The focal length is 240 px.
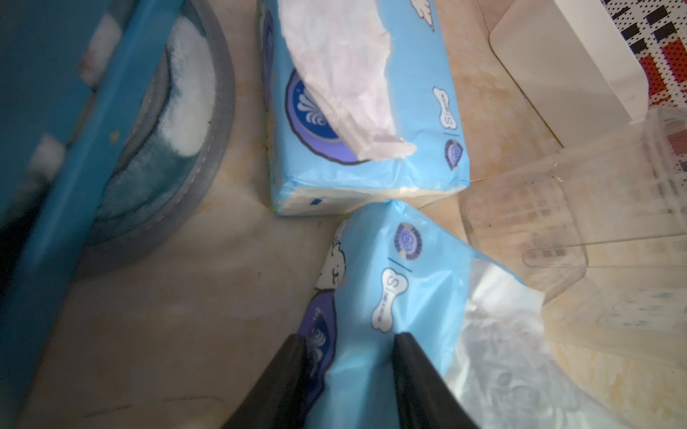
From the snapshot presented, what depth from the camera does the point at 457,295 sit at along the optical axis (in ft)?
0.314

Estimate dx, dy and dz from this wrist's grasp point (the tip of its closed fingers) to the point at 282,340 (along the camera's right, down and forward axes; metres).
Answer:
(-0.034, 0.011, 0.028)

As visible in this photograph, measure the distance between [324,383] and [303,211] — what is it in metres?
0.078

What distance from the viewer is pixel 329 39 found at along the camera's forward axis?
0.098m

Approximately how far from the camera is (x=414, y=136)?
0.108 m

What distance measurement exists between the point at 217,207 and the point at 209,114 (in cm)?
4.6

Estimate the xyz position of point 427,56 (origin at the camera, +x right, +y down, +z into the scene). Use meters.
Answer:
(0.043, -0.079, 0.131)

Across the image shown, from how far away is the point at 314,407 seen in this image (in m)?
0.072

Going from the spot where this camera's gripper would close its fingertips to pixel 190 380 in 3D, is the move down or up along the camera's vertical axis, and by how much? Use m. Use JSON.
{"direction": "down", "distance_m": 0.019}

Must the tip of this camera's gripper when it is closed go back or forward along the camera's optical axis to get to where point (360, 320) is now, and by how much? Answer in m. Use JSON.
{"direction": "back", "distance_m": 0.018}

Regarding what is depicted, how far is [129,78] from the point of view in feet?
0.331

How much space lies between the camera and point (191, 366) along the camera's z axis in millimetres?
106

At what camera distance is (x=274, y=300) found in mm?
126

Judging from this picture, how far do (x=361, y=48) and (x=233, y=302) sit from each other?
0.127 m

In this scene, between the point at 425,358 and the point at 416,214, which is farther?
the point at 416,214

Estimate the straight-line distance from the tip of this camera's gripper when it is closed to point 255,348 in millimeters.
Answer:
52

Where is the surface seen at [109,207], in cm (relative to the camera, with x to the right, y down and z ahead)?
(-9.9, -0.2, 10.0)

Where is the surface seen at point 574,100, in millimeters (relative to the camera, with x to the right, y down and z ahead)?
(244, -112, 259)

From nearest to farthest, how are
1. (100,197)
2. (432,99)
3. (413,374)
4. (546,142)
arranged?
(413,374)
(100,197)
(432,99)
(546,142)

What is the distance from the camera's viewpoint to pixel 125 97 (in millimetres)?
101

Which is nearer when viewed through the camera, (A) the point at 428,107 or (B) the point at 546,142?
(A) the point at 428,107

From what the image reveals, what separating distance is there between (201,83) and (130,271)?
92 millimetres

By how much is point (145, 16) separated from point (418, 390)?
0.168 m

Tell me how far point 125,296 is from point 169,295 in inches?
0.61

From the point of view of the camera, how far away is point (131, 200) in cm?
10.4

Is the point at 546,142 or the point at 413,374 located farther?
the point at 546,142

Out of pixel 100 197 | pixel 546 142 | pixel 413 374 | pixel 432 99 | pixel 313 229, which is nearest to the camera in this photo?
pixel 413 374
